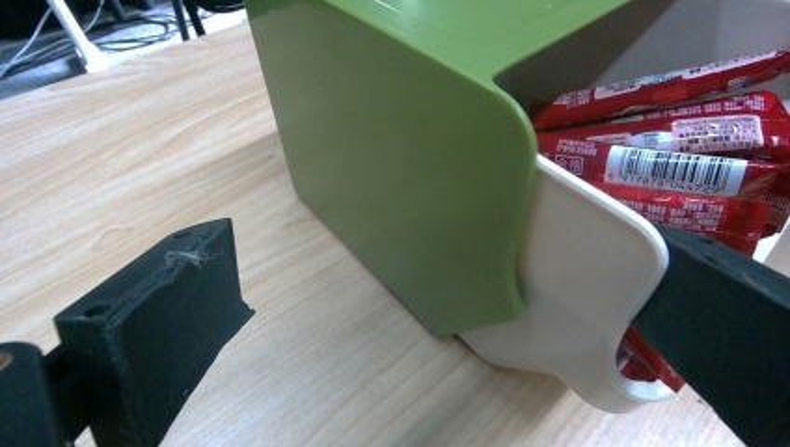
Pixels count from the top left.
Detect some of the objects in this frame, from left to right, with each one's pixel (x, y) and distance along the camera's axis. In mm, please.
- red snack packet: [591, 161], 128 mm
- red snack packet: [634, 95], 141 mm
- red snack packet: [736, 222], 109 mm
- red snack packet: [753, 125], 122 mm

